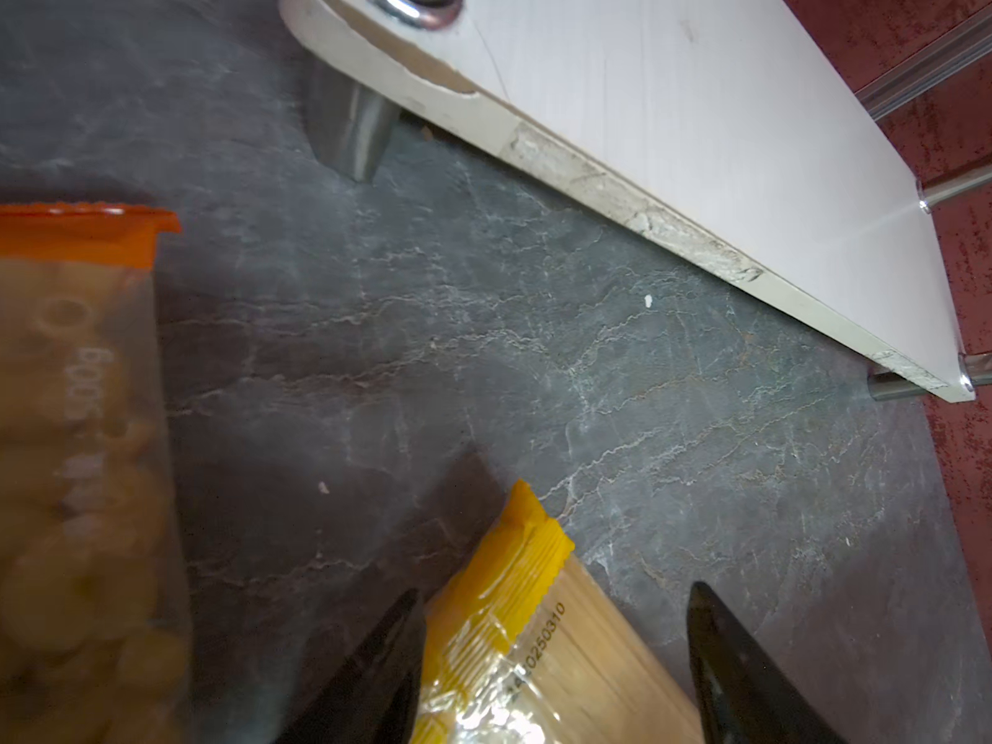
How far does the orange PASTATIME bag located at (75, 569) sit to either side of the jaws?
left: 8.6 centimeters
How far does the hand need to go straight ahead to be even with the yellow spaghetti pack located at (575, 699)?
1.4 centimeters
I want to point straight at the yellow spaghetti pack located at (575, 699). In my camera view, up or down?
down
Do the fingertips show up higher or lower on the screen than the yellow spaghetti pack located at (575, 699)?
higher
